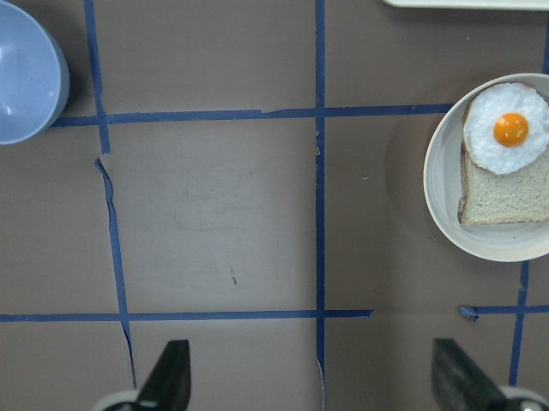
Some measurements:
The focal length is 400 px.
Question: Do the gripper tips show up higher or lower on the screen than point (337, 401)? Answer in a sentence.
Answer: The gripper tips are higher in the frame.

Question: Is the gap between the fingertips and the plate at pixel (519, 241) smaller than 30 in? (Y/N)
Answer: Y

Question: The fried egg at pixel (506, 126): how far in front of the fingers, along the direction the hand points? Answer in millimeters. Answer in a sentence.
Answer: In the gripper's forward direction, the gap from the tips to the fried egg at pixel (506, 126) measures 255 mm.

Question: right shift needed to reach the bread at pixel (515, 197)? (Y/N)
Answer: Y

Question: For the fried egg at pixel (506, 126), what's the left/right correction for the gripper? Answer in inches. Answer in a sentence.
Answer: The sideways correction needed to align the end effector with the fried egg at pixel (506, 126) is 8.7 in right.

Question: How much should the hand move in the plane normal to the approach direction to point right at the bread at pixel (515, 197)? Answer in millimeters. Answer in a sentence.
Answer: To line the gripper up with the bread at pixel (515, 197) in its own frame, it should move 249 mm right and 39 mm up.

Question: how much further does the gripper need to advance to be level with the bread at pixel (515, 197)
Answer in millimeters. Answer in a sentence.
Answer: Ignoring sideways offset, the bread at pixel (515, 197) is ahead of the fingertips along the tool axis by 278 mm.

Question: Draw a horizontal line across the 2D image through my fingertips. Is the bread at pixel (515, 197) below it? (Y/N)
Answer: N.

